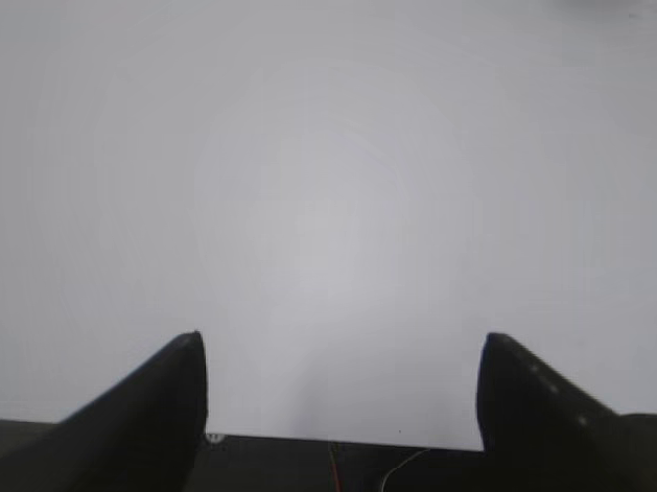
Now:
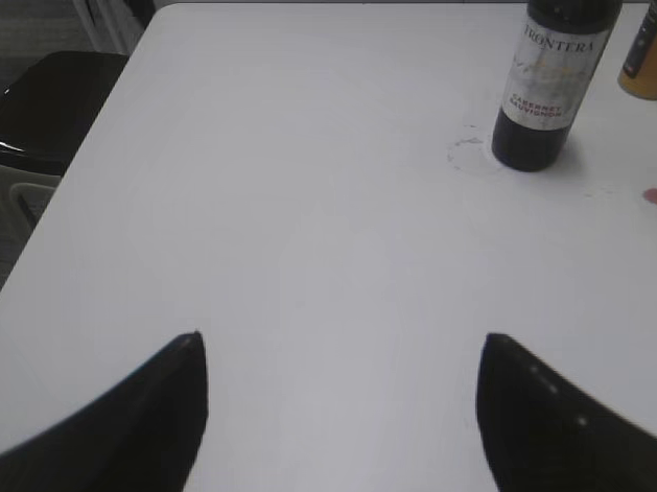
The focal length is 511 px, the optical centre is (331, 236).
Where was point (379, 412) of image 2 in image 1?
[372, 292]
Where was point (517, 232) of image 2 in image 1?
[543, 71]
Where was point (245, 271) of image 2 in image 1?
[218, 129]
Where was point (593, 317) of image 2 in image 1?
[617, 180]
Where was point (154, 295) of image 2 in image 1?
[115, 161]
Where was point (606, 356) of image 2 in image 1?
[622, 226]
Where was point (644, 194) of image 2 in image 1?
out of view
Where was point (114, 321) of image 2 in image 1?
[75, 193]
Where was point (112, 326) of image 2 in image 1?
[74, 199]
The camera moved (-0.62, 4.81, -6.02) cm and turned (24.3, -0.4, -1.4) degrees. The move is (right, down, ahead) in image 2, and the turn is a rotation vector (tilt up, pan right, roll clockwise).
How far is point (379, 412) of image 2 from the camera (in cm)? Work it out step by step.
Match in image 1: (372, 292)
Lens distortion: small
Without the rotation = (372, 292) rotated by (-24.3, 0.4, 1.4) degrees = (378, 539)
Shift in y = 539 − 412 = 127 px
Pixels from centre = 539 − 236 = 303 px
Depth = (focal length × move down − pixels from centre × move ahead) ÷ shift = (511 × 4.81 − 303 × (-6.02)) ÷ 127 = (2457.91 − (-1824.06)) ÷ 127 = 4281.97 ÷ 127 = 33.7 cm
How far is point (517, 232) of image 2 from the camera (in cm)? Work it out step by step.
Match in image 1: (543, 71)
Lens distortion: small
Without the rotation = (543, 71) rotated by (-24.3, 0.4, 1.4) degrees = (540, 298)
Shift in y = 298 − 232 = 66 px
Pixels from centre = 298 − 236 = 62 px
Depth = (focal length × move down − pixels from centre × move ahead) ÷ shift = (511 × 4.81 − 62 × (-6.02)) ÷ 66 = (2457.91 − (-373.24)) ÷ 66 = 2831.15 ÷ 66 = 42.9 cm
